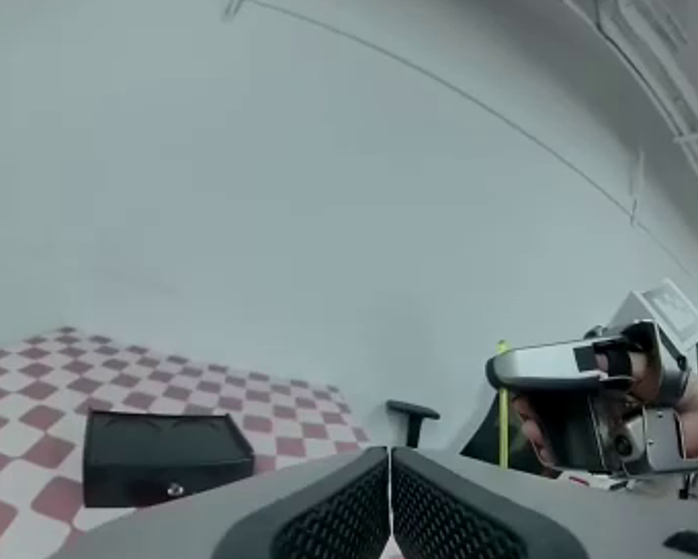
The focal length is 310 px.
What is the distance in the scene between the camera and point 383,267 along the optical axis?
1162mm

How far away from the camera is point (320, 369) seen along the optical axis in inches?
43.84

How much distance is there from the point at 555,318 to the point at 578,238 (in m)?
0.480

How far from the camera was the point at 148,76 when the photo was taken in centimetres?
94.1

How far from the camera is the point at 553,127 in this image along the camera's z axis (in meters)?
1.383

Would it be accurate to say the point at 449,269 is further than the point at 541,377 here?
Yes

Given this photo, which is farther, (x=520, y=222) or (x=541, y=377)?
(x=520, y=222)

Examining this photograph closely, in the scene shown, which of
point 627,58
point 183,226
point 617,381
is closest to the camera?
point 617,381

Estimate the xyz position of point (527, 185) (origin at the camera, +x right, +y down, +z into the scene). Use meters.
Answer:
(0.862, -0.475, 1.333)

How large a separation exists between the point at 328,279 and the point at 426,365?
541mm

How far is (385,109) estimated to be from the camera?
3.787ft

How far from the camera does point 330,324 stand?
1.118m

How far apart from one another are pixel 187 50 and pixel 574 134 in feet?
6.448

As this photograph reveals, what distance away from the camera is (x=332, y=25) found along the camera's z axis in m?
1.095

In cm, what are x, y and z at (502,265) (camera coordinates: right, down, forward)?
(69.8, -7.0, 130.0)

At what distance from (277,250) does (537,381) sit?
3.212 feet

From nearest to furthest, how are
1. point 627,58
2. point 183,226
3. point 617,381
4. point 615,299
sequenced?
point 617,381 → point 183,226 → point 627,58 → point 615,299

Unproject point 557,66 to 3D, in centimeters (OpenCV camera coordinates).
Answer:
(121.5, -131.7, 140.5)

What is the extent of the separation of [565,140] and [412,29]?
3.367 ft

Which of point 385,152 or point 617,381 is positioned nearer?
point 617,381

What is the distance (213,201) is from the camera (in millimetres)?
1017

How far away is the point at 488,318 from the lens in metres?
1.286

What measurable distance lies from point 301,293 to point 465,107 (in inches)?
43.03
